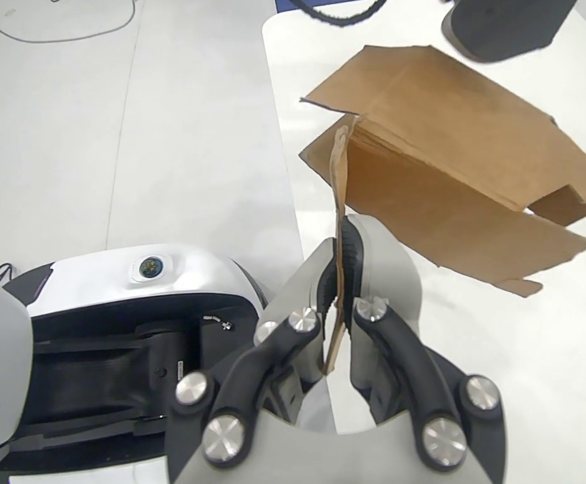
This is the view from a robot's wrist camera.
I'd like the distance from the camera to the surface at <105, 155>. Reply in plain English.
The range from the camera to the surface at <105, 155> is 4.5 ft.

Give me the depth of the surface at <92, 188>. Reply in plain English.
Seen from the camera, the surface at <92, 188> lies at a depth of 4.3 ft.

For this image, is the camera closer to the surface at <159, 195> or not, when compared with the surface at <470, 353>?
No.

